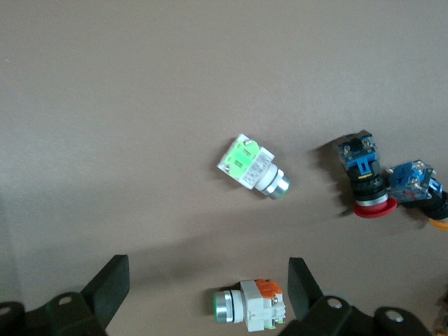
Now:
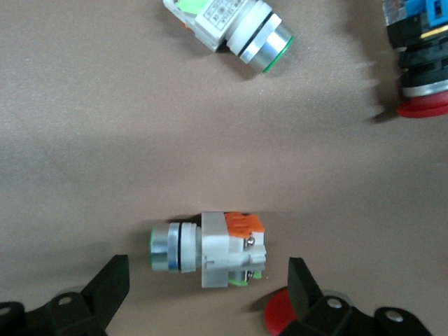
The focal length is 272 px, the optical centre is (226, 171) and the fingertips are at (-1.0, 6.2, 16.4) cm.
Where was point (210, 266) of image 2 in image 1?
[253, 318]
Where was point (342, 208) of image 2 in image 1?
[328, 271]
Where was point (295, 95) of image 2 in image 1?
[293, 204]
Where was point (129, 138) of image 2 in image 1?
[195, 240]
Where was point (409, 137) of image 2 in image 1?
[363, 227]
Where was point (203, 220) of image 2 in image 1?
[243, 287]
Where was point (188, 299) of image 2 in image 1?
out of view
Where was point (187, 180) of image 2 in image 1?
[230, 261]
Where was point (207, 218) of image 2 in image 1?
[245, 285]
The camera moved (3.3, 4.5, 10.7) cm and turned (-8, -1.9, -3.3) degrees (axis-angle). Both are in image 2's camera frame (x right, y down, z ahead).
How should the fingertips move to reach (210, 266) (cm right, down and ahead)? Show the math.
Same point in image 1: (253, 318)
Lens distortion: small
With the camera's turn undone = (253, 318) rotated by (8, 1.9, 3.3) degrees = (253, 274)
Parallax in x = 253 - 210 = 43 px
Pixels from centre = 253 - 226 = 27 px
Depth = (focal length * move right - pixels from centre * move ahead) / parallax = (272 * 3.3 - 27 * 10.7) / 43 = (897.6 - 288.9) / 43 = 608.7 / 43 = 14.2 cm
Right of the camera = (x - centre x) * depth / focal length = (210 - 226) * 14.2 / 272 = -0.8 cm
Down from the camera = (y - centre y) * depth / focal length = (266 - 171) * 14.2 / 272 = 5.0 cm
Offset = (right, down, depth) - fingertips = (-0.8, 5.0, 14.2) - (-1.0, 6.2, 16.4) = (0.2, -1.2, -2.2) cm
Is that point where the fingertips would close? maybe
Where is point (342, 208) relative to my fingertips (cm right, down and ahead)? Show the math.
Same point in image 1: (328, 271)
Lens distortion: small
With the camera's turn undone = (328, 271) rotated by (8, 1.9, 3.3) degrees = (329, 236)
Parallax in y = 236 - 208 = 28 px
Pixels from centre = 236 - 171 = 65 px
Depth = (focal length * move down - pixels from centre * move ahead) / parallax = (272 * 4.5 - 65 * 10.7) / 28 = (1224 - 695.5) / 28 = 528.5 / 28 = 18.9 cm
Right of the camera = (x - centre x) * depth / focal length = (342 - 226) * 18.9 / 272 = 8.1 cm
Down from the camera = (y - centre y) * depth / focal length = (208 - 171) * 18.9 / 272 = 2.6 cm
Offset = (right, down, depth) - fingertips = (8.1, 2.6, 18.9) - (-1.0, 6.2, 16.4) = (9.1, -3.6, 2.5) cm
Is that point where the fingertips would close? no
